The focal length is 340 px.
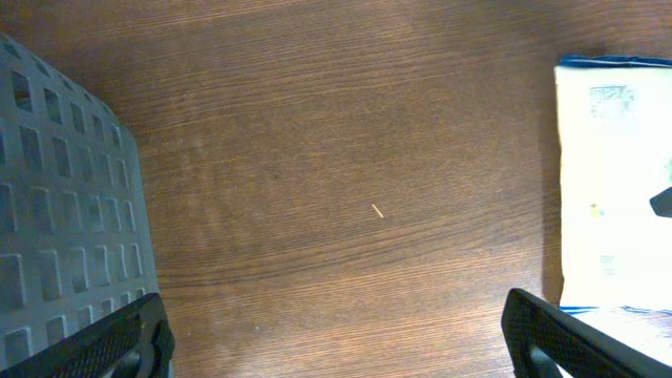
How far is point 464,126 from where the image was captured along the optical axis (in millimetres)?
330

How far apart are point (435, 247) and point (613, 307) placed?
6.69 inches

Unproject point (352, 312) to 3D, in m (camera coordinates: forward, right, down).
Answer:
(0.316, 0.014, 0.114)

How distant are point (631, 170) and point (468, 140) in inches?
6.11

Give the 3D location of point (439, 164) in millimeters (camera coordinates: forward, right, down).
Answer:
(327, 98, -25)

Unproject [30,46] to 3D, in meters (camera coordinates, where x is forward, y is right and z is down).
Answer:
(0.353, -0.320, -0.150)

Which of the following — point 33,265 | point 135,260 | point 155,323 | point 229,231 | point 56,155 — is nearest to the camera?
point 155,323

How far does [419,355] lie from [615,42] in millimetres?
359

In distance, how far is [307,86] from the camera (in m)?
0.340

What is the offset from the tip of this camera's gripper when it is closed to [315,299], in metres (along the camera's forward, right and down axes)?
(0.223, -0.019, 0.069)

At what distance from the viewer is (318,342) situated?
1.030 feet

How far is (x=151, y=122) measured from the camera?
0.341 meters

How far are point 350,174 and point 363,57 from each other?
120 millimetres

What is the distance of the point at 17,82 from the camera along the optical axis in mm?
194

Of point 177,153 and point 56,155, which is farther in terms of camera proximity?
point 177,153

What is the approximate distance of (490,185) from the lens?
0.323 meters

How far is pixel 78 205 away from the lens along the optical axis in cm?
22.2

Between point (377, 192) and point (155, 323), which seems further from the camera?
point (377, 192)

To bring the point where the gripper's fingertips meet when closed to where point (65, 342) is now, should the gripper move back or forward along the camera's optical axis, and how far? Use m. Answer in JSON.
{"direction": "back", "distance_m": 0.026}

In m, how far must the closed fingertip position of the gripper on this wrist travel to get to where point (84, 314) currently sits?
0.195

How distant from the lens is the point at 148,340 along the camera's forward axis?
0.089 metres

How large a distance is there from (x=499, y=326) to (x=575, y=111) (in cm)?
21.8

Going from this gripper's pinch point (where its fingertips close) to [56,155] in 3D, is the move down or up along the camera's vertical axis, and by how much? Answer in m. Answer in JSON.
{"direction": "up", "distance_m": 0.055}

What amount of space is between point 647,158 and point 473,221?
0.177m

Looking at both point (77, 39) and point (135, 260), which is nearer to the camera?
point (135, 260)

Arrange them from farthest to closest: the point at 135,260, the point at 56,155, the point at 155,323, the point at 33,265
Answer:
the point at 135,260
the point at 56,155
the point at 33,265
the point at 155,323

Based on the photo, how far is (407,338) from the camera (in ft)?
1.024
